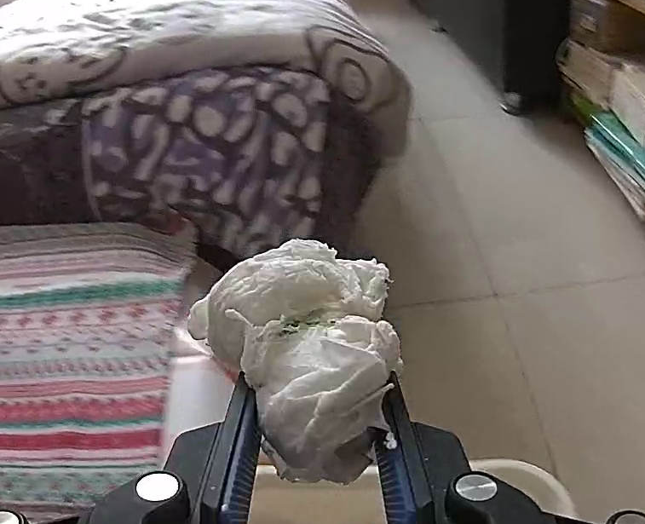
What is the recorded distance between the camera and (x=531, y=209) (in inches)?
35.50

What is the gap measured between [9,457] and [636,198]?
922 mm

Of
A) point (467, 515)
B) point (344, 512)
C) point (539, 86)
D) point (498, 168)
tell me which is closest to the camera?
point (467, 515)

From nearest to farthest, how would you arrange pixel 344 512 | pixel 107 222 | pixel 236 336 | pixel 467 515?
pixel 467 515 → pixel 236 336 → pixel 344 512 → pixel 107 222

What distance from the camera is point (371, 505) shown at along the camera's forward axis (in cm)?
31.0

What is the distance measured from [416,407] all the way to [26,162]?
562 millimetres

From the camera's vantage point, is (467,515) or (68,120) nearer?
(467,515)

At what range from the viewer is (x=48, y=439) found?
327mm

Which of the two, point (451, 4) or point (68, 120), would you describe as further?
point (451, 4)

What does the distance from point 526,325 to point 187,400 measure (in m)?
0.520

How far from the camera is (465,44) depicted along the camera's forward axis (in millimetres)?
1363

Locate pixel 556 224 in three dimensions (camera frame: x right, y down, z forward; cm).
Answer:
(41.2, -6.6, 86.1)

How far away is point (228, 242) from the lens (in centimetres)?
56.7

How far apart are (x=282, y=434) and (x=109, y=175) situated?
528 millimetres

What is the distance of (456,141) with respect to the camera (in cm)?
111.1

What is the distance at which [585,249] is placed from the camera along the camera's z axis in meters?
0.804

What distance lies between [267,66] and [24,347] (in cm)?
39.5

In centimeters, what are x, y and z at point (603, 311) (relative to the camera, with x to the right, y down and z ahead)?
(41.7, 7.3, 69.9)

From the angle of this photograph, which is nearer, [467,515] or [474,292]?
[467,515]

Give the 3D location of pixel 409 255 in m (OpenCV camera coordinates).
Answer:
(0.140, -0.011, 0.844)

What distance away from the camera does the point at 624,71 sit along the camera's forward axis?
0.789m

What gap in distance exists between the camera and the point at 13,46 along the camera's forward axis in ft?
2.098

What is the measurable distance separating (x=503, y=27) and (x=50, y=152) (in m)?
0.938
